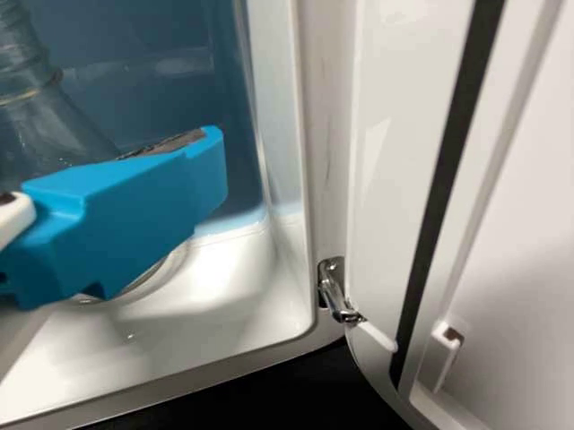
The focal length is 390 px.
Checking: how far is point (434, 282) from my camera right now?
115 millimetres or so.
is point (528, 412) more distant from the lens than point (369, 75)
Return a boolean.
True
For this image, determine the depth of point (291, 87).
About 115 millimetres from the camera.
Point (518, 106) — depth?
Its depth is about 76 millimetres.
